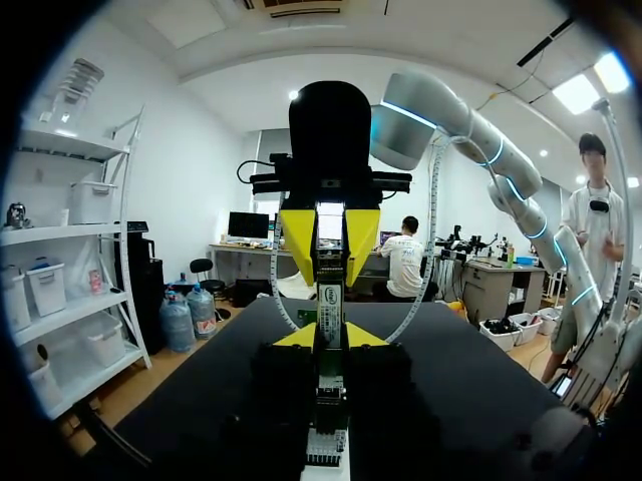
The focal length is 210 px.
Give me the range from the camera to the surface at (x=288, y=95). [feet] roughly 6.6 ft
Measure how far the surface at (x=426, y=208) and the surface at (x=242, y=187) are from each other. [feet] roughly 9.5 ft
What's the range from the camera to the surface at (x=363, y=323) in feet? roughly 1.8 ft
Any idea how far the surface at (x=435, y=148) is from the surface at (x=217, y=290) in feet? roughly 11.8 ft
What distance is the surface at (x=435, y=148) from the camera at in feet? roughly 9.3 ft
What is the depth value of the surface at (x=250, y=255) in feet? roughly 9.6 ft
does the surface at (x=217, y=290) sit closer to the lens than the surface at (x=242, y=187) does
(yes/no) yes
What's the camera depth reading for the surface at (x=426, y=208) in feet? roughly 9.6 ft
